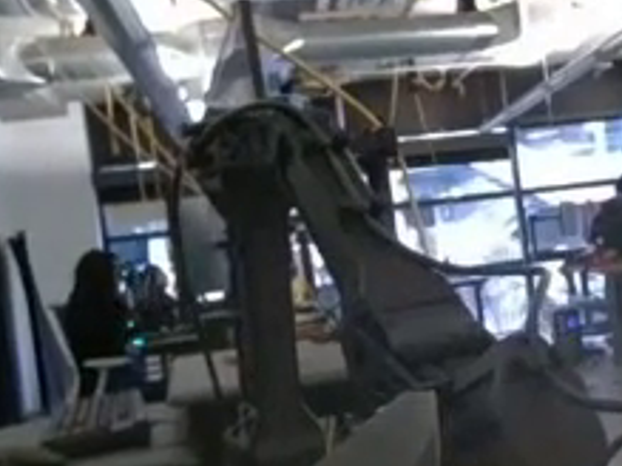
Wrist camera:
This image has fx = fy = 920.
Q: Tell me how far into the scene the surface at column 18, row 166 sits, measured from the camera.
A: 559.5 centimetres
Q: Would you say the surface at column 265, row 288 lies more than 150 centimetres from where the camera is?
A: No
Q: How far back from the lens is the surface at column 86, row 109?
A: 560.1 centimetres
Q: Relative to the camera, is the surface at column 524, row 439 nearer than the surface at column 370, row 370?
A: Yes
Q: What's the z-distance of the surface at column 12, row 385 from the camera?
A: 558.7 centimetres
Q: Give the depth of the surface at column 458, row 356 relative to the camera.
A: 52.4 centimetres
